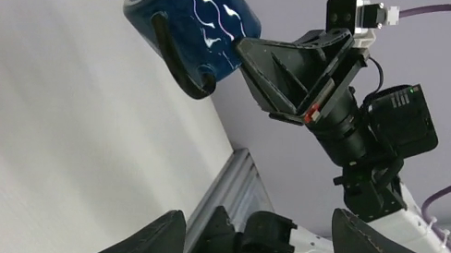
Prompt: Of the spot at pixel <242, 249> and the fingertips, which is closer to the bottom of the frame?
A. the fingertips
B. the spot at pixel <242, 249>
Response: B

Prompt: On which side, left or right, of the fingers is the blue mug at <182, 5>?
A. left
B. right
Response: A

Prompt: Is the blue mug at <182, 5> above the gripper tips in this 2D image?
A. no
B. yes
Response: B

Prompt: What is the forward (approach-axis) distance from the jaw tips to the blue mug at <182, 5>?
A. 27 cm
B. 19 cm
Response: B

